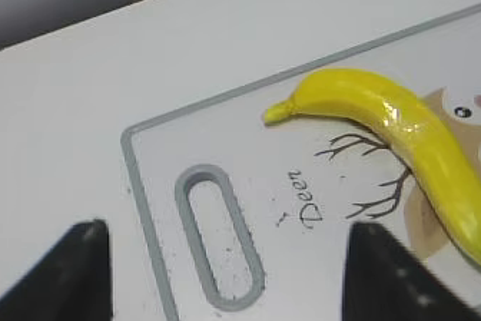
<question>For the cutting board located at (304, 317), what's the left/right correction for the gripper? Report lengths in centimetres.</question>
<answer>5.1 cm to the right</answer>
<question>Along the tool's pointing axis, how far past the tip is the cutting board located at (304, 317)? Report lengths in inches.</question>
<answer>9.9 in</answer>
